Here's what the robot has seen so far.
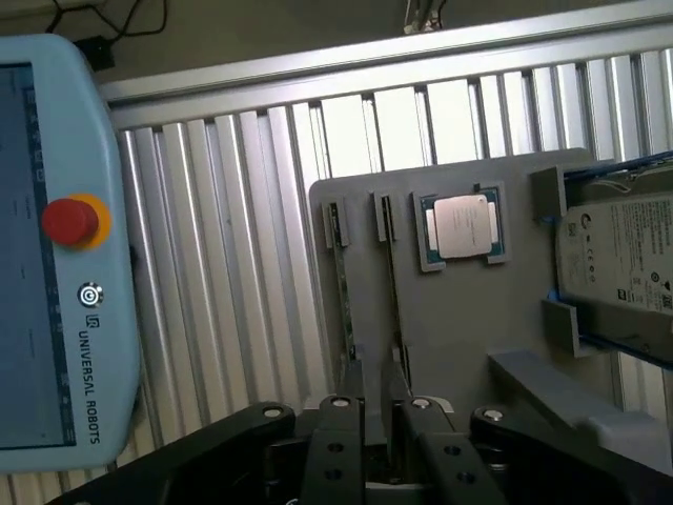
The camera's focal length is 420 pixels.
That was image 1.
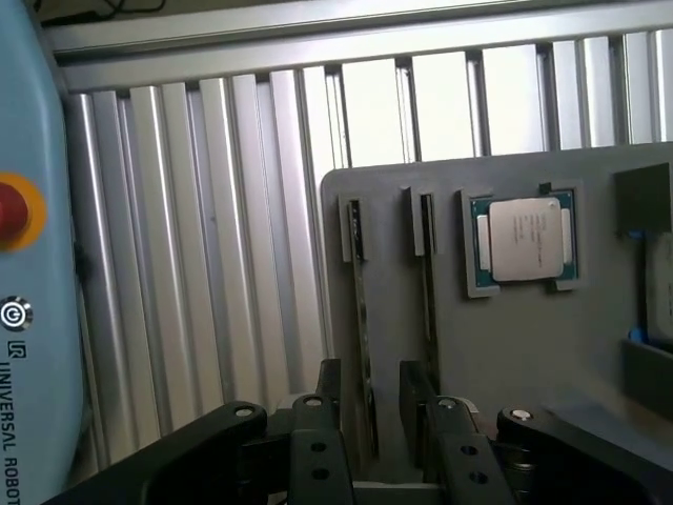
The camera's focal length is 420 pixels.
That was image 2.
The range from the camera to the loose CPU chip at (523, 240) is 0.215 meters.
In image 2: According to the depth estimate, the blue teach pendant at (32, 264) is 0.199 meters from the camera.
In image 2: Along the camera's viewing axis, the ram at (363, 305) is 0.225 meters out.
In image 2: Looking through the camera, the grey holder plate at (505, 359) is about 0.232 meters away.
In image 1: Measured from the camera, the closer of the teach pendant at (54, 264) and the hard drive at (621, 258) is the hard drive.
